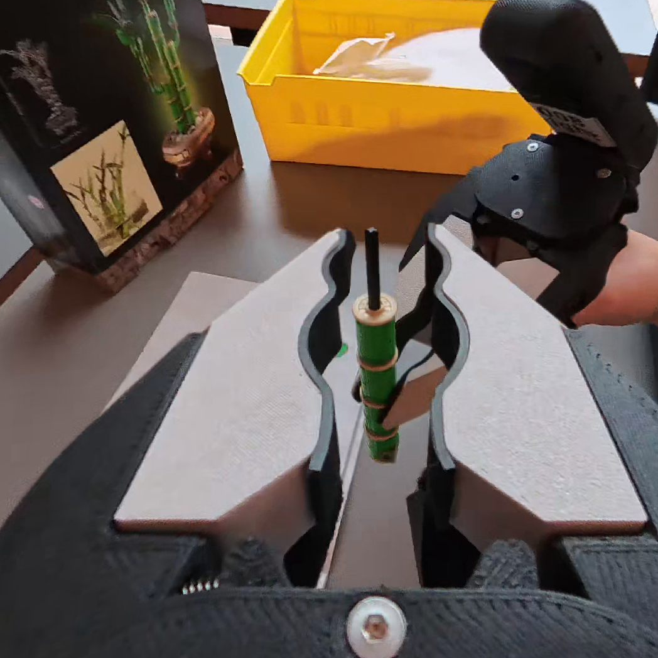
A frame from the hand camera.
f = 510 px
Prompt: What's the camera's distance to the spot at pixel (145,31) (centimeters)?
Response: 36.1

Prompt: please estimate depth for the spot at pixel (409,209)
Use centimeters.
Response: 47.2

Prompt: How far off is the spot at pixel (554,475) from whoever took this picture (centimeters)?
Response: 6.8

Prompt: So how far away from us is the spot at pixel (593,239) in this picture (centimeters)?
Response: 20.4

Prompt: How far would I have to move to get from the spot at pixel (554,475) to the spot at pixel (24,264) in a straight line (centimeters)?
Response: 49.6

